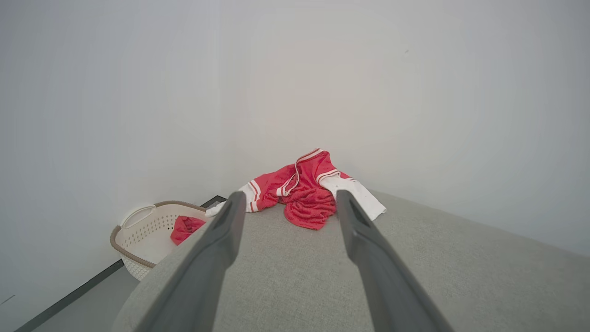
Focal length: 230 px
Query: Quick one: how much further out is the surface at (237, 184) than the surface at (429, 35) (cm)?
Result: Something like 42.9 centimetres.
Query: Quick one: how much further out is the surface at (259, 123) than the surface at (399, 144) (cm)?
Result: Something like 15.4 centimetres.
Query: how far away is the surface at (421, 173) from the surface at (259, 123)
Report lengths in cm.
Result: About 57.8 centimetres, straight-line.
